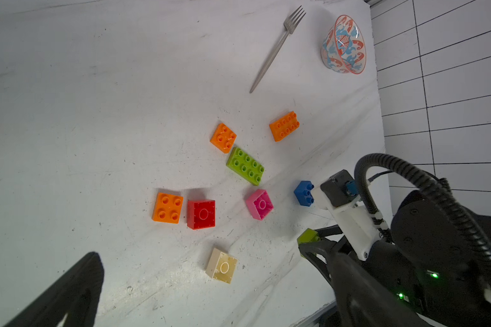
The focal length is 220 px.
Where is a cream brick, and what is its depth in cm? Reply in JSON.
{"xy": [221, 264], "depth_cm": 28.6}
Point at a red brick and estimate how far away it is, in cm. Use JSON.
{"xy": [201, 213], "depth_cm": 28.2}
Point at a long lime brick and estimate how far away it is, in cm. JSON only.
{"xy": [245, 166], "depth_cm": 33.1}
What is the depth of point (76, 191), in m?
0.226
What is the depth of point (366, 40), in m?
0.624
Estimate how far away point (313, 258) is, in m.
0.324
